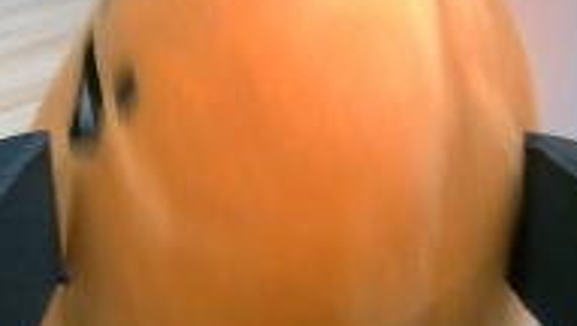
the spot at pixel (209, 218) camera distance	3 inches
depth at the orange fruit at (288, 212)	3 inches
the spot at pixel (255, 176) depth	3 inches
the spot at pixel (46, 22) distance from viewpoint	13 inches
